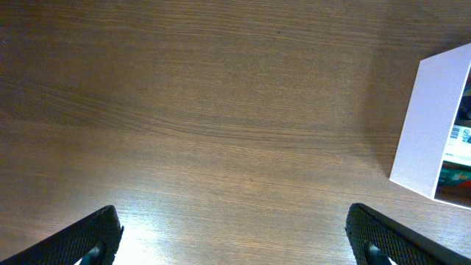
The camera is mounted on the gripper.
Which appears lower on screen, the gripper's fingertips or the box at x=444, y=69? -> the gripper's fingertips
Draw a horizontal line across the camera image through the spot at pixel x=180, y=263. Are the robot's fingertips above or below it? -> above
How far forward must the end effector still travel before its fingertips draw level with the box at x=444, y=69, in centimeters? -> 24.0 cm
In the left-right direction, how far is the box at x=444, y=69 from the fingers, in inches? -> right by 10.5 in
